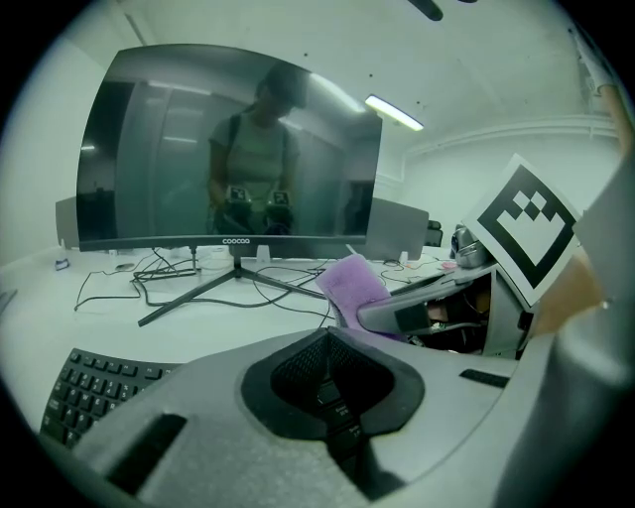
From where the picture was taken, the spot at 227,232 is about 0.22 m away.
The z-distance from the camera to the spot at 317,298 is 0.29 m.
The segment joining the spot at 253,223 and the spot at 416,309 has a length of 0.25 m.
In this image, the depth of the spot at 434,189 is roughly 2.65 m.
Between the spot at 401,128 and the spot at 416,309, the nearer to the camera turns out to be the spot at 416,309.
